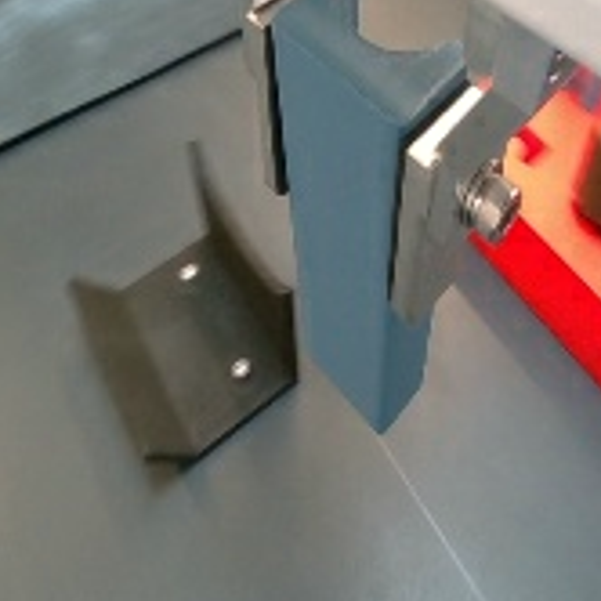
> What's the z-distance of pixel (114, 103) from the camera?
Roughly 20.8 inches from the viewpoint.
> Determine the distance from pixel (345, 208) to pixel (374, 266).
It's about 0.5 inches.
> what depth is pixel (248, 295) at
The depth is 15.3 inches.
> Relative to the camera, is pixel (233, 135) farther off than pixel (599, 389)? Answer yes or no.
Yes.
